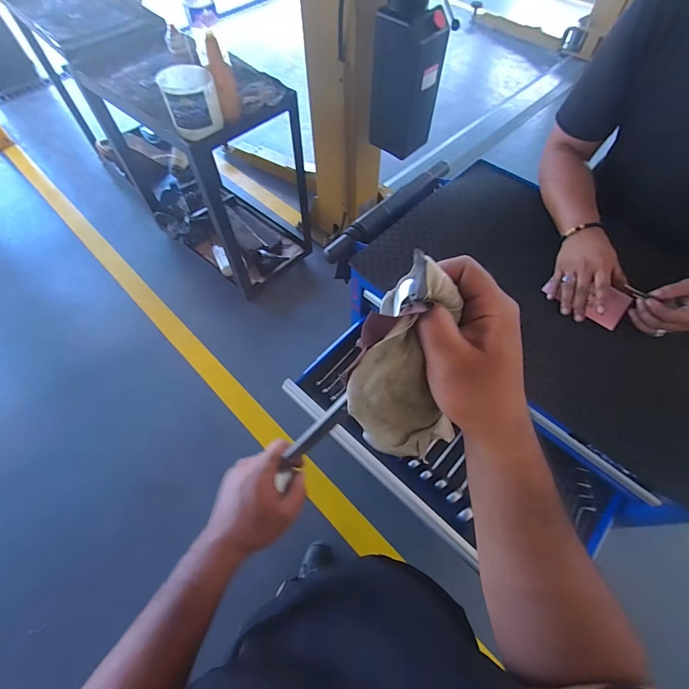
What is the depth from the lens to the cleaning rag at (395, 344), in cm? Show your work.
Opposite edges: (415, 250), (401, 458)
Actual span parallel to the image plane ≈ 15.4 cm
Span in the image = √((415 - 401)² + (458 - 250)²) = 208 px
Focal length ≈ 360 px
Distance from the camera = focal length × actual span / span in the image = 360 × 15.4 / 208 = 26.7 cm
